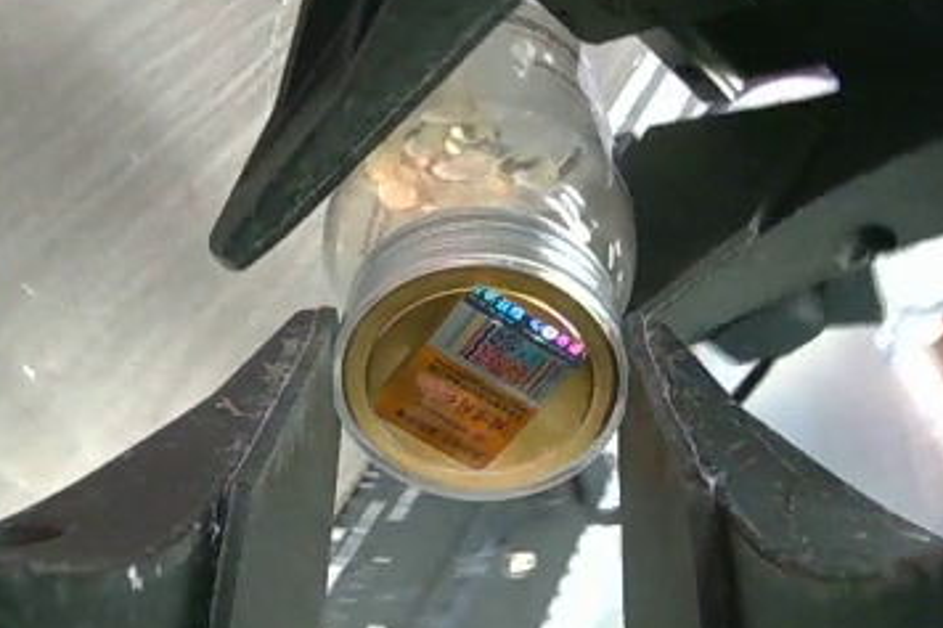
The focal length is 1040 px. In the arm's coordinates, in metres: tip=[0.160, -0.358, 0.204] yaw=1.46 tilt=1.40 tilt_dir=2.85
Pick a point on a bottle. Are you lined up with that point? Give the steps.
Bottle: pixel (480, 351)
Where the gripper would land if it went straight down: (470, 339)
Gap right in the image ≈ -0.007 m
Gap up in the image ≈ -0.006 m
Image right, in the arm's axes = (cos(yaw), sin(yaw)) = (cos(1.46), sin(1.46)) = (0.111, 0.994)
Image up, in the arm's axes = (-sin(yaw), cos(yaw)) = (-0.994, 0.111)
Move = gap right × image right + gap up × image up = -0.007 × (0.111, 0.994) + (-0.006) × (-0.994, 0.111) = (0.005, -0.008) m
New position = tip + move = (0.160, -0.358) + (0.005, -0.008) = (0.165, -0.366) m
Distance to move = √(0.005² + (-0.008)²) = 0.009 m
Lined up (within 0.02 m)? 0.009 < 0.02, so yes
